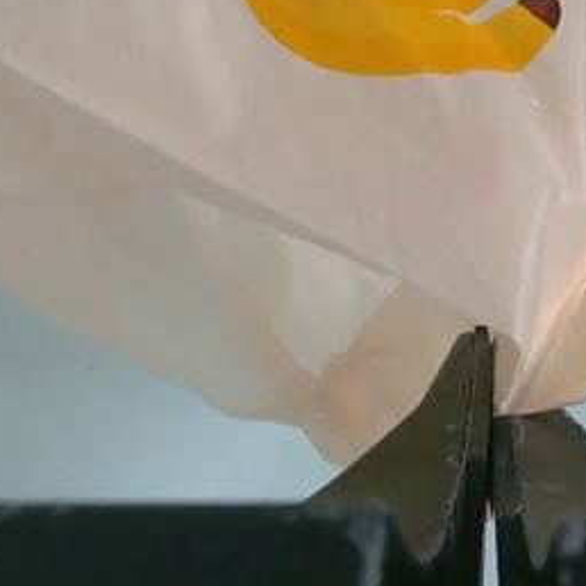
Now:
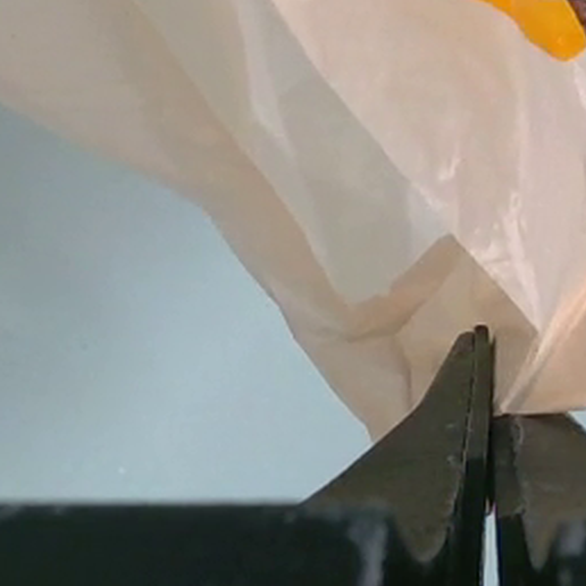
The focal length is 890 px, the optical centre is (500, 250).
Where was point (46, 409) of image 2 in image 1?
hidden
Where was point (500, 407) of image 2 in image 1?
on the gripper
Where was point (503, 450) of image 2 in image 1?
on the gripper
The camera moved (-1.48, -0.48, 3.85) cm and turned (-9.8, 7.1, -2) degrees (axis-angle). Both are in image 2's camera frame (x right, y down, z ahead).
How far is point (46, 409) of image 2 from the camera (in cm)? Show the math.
In image 1: hidden, so can't triangulate
Depth ≈ 26.1 cm
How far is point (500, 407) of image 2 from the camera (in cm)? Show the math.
In image 1: it moves with the camera, so can't triangulate
Depth ≈ 11.2 cm
